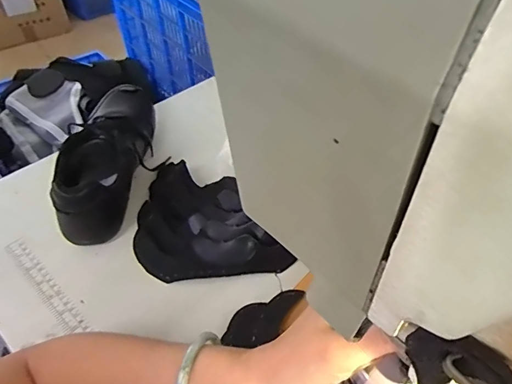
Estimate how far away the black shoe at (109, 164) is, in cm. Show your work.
Edge pixels: (134, 85), (70, 242)
True span across the line of sight: about 22.9 cm
Span in pixels = sqrt((134 - 70)^2 + (242 - 85)^2) = 170 px
Focal length: about 410 px
Distance from the camera = focal length * true span / span in pixels = 410 * 22.9 / 170 = 55.2 cm
